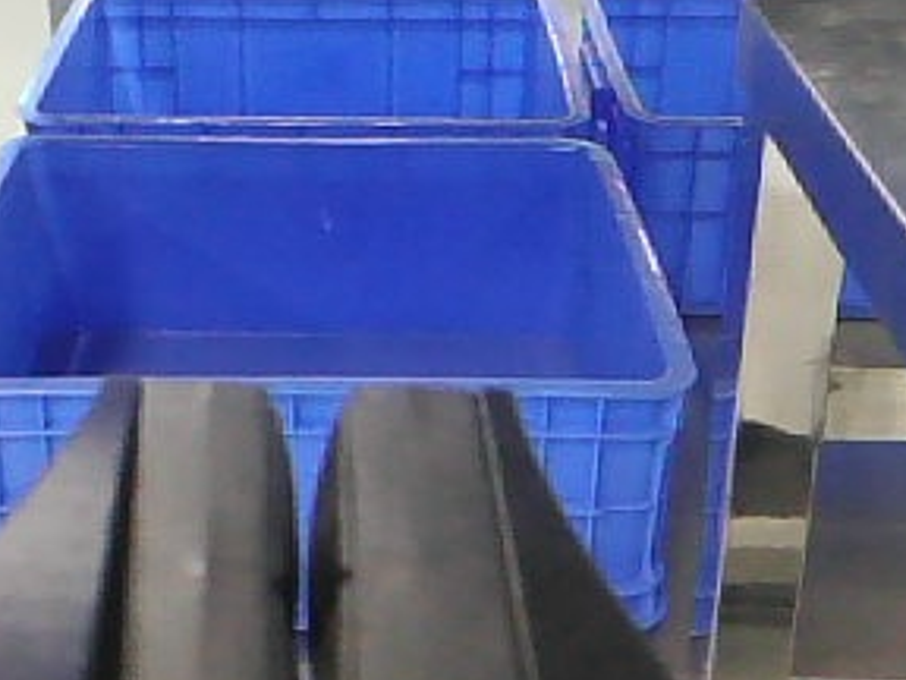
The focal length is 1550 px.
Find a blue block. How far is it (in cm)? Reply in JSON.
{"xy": [338, 61], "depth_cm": 136.8}
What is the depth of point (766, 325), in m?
0.65
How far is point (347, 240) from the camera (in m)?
1.08
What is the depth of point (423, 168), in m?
1.07
